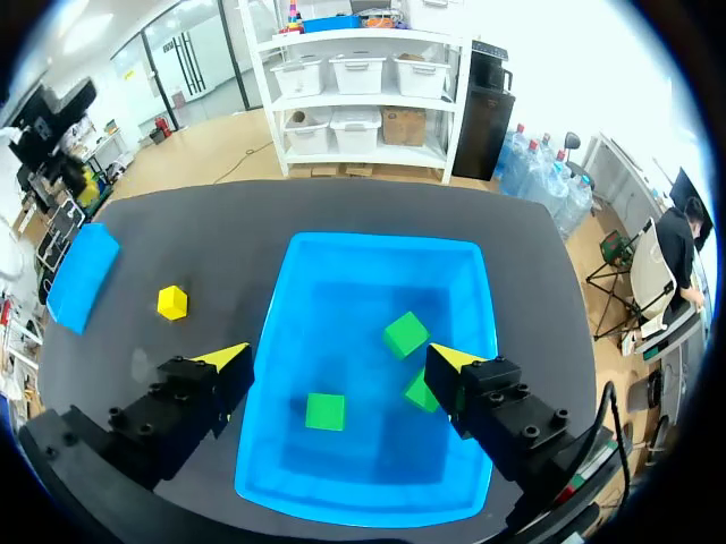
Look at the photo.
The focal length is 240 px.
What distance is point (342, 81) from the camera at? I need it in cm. 101.6cm
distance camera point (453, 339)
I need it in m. 0.211m
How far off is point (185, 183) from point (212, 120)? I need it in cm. 169.4cm
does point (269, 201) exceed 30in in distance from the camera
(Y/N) N
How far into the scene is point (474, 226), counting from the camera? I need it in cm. 30.0cm
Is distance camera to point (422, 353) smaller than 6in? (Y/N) N
